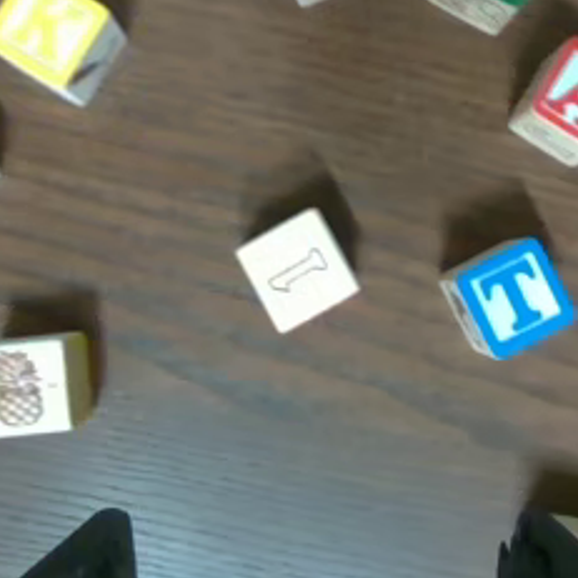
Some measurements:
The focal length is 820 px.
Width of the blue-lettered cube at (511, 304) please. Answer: 3cm
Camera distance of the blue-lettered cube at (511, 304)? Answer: 26cm
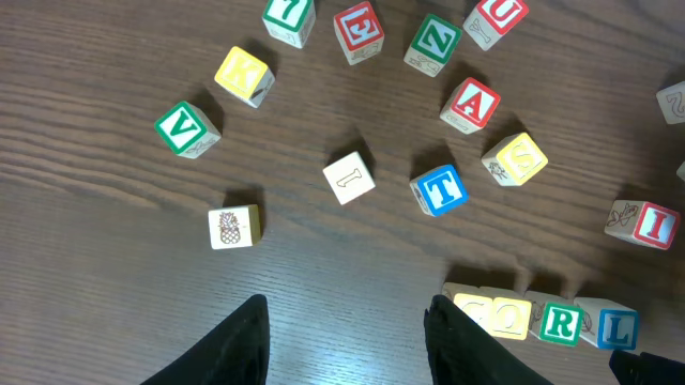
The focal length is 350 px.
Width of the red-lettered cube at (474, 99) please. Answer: 3cm
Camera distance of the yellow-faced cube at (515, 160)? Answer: 26cm
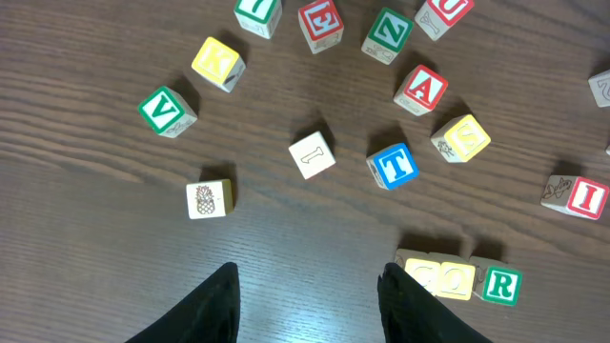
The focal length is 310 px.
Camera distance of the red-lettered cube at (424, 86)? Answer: 26cm
